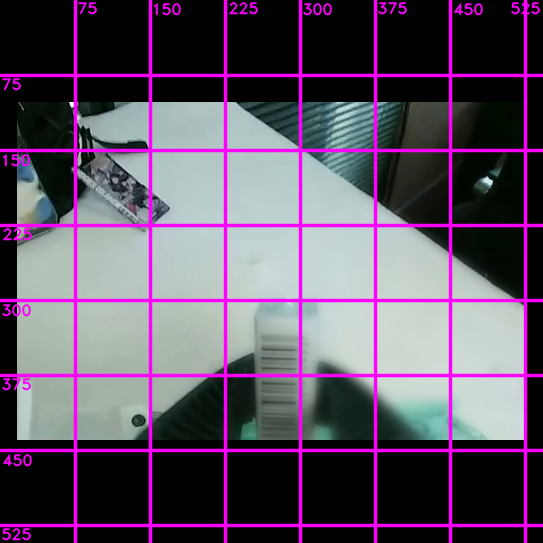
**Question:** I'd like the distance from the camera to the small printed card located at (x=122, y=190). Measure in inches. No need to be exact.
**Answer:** 19

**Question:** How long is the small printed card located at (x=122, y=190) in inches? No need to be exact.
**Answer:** 4

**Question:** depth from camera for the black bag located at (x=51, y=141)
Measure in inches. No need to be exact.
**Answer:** 17

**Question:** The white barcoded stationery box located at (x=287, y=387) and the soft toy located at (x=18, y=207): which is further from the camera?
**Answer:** soft toy

